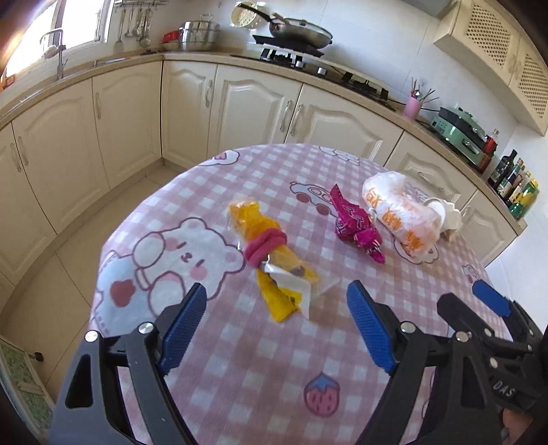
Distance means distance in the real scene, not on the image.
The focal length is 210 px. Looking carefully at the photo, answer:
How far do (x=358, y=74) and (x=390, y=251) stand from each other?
818mm

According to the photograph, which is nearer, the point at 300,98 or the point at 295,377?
the point at 295,377

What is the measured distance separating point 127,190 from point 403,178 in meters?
1.38

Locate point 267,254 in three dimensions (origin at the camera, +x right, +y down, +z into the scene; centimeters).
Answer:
(-0.6, 1.7, 14.3)

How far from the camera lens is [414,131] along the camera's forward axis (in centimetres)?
56.9

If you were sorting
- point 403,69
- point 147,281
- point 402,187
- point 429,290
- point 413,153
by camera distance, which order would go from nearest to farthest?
point 147,281, point 429,290, point 402,187, point 413,153, point 403,69

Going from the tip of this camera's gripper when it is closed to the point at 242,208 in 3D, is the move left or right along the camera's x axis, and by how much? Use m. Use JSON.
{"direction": "left", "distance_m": 0.023}

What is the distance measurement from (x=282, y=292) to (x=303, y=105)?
759 mm

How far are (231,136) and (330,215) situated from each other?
0.86m

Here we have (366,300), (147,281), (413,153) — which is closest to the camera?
(366,300)

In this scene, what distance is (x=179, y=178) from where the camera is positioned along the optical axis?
0.670 ft

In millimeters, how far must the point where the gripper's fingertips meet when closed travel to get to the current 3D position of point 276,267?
13

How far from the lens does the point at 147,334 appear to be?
0.205 ft

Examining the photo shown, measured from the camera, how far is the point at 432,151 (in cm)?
57.6

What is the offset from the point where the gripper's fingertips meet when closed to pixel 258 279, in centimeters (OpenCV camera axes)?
(-1.3, 0.3, 2.2)

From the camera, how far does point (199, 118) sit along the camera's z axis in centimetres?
91.9

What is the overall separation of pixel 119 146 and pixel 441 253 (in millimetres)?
1335

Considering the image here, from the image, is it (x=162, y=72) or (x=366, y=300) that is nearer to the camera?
(x=366, y=300)

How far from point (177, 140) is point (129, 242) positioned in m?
1.17

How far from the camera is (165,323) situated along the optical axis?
7.2 centimetres

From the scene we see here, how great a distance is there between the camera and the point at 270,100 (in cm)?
73.4

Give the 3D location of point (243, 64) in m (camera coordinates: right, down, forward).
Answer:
(-0.131, -0.665, 0.658)

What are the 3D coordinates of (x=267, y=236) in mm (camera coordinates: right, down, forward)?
(-6, 5, 146)

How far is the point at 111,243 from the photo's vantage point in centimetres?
14.3

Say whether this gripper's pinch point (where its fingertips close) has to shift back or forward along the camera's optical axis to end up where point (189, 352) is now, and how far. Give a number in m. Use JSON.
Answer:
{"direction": "back", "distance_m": 0.025}

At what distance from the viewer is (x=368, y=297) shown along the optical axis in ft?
0.30
